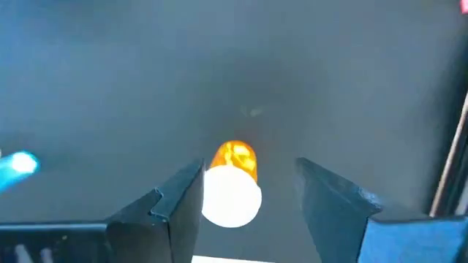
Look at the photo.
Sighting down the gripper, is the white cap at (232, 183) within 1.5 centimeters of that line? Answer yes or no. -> No.
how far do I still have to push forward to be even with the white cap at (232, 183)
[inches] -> Counting only the direction the gripper points, the white cap at (232, 183) is ahead of the jaw tips by 1.9 inches.
